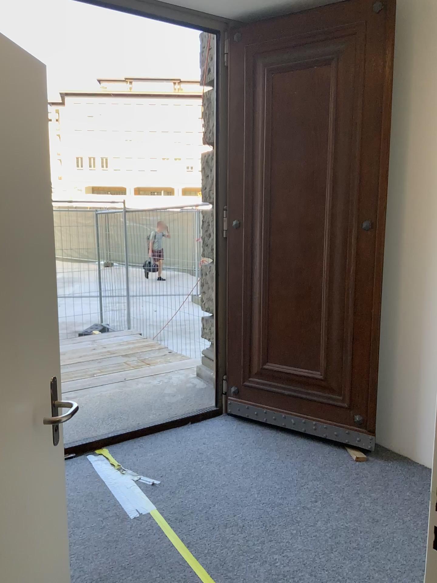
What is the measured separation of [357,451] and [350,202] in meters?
1.62

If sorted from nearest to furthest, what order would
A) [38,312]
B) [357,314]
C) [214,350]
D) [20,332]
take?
[20,332]
[38,312]
[357,314]
[214,350]

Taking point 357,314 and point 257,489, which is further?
point 357,314

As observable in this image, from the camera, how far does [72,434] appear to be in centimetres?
336

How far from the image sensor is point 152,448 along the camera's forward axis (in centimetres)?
327

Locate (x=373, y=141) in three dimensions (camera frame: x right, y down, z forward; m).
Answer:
(0.95, -0.88, 2.97)

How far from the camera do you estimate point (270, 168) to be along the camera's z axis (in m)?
3.36

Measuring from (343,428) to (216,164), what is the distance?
6.96ft

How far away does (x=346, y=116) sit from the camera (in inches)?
119

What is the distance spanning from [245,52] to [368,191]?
1.32 m

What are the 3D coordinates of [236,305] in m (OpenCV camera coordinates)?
(0.15, 0.15, 3.71)

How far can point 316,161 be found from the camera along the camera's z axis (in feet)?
10.4

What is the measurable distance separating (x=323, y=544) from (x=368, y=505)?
1.45 ft

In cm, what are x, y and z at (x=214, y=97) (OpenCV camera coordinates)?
(-3, -140, 365)

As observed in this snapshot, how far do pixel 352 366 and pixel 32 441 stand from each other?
2319mm

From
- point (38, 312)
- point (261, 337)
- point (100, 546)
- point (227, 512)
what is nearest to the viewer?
point (38, 312)

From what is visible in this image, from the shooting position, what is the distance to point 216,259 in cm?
381

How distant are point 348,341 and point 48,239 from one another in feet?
7.48

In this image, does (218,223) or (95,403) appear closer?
(218,223)

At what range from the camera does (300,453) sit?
322cm

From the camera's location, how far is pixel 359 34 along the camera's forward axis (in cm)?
294

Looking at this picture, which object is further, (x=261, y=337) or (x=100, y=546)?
(x=261, y=337)

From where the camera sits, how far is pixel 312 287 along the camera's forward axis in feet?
10.8
